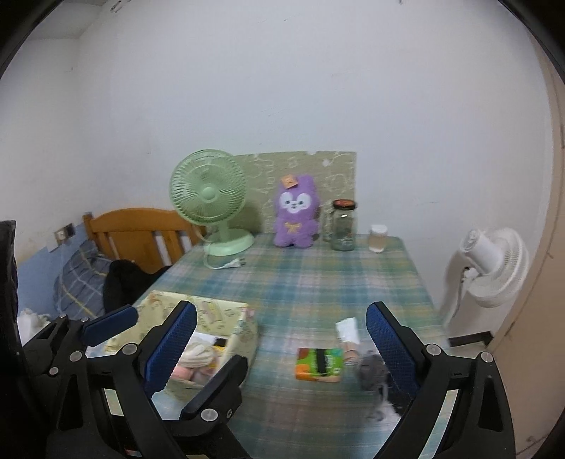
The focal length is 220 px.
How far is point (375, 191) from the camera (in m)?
0.648
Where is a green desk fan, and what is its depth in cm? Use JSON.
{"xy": [208, 192], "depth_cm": 52.9}
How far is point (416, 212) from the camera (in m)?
0.641
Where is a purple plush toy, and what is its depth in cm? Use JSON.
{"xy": [296, 212], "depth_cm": 63.6}
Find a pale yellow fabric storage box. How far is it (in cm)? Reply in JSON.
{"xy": [243, 329], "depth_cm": 28.5}
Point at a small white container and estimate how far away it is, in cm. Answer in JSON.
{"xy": [377, 237], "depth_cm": 59.0}
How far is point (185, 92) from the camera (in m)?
0.600
